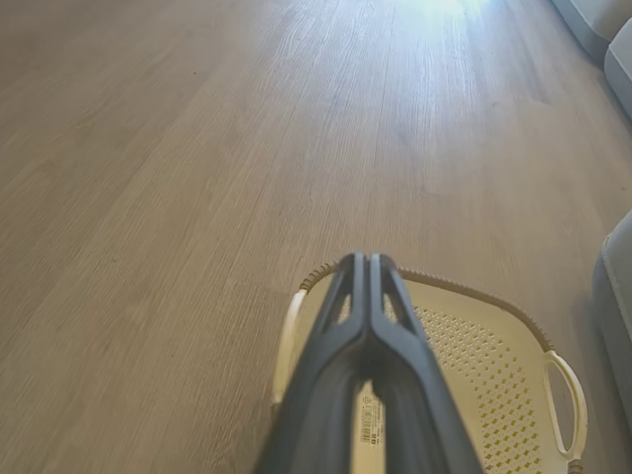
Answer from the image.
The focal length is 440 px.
How far is the surface at <516, 258> from me, looking through this camera? Answer in centimeters. About 77.9 cm.
Point to the basket, then give the depth in centimeters. <516, 325>, 49.6 cm
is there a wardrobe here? No.
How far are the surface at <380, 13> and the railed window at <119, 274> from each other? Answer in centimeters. No railed window in view.
How far into the scene is the surface at <342, 162>, counting from the camera? Answer in centimeters. About 84.5 cm.
